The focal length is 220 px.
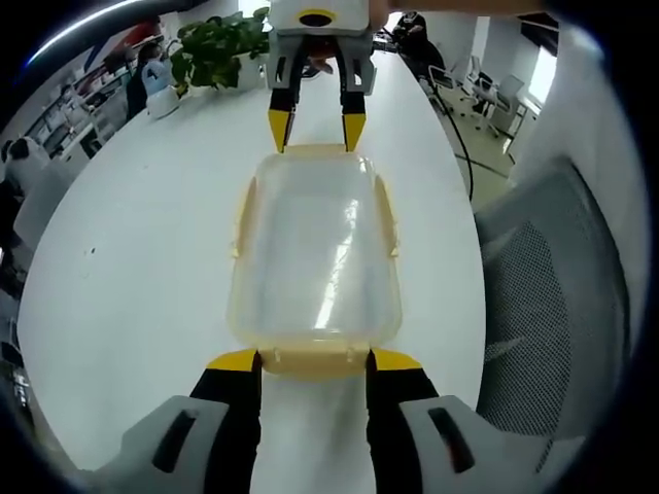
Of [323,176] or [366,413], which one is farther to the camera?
[323,176]

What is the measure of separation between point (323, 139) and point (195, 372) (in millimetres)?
368

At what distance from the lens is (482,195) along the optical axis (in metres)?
1.384

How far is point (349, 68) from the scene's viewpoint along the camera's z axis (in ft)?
0.476

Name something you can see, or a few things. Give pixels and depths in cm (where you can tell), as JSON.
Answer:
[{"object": "side latches", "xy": [389, 220]}, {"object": "container", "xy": [313, 257], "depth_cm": 20.4}, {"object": "plant", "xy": [217, 46]}, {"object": "mesh chair", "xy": [555, 297]}]

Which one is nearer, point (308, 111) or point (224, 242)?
point (224, 242)

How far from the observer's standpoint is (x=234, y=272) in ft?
0.654

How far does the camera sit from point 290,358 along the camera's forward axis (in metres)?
0.107

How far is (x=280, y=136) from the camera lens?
19.1 cm

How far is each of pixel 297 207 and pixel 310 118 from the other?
0.827 feet

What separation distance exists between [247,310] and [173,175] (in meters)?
0.296

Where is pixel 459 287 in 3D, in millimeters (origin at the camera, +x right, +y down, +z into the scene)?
(147, 43, 205)

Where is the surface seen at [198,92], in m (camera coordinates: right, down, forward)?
(-0.452, -0.556, 0.526)

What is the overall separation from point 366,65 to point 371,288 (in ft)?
0.677

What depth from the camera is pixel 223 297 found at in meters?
0.199

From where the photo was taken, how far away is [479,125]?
203.5cm

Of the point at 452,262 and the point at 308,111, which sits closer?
the point at 452,262

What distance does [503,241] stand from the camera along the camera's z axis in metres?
0.219
